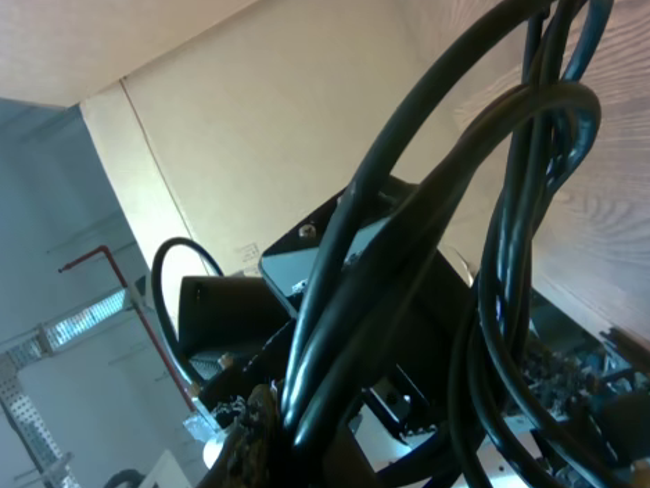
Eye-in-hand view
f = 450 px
Q1. What's the z-distance of the spot at pixel (157, 192) from the camera?
A1. 110.8 cm

Q2. How far away from the viewer does the spot at pixel (114, 323) sit?
A2. 298.9 cm

Q3. From where this photo was taken, how far away is the spot at pixel (645, 162)?
A3. 36.2 cm

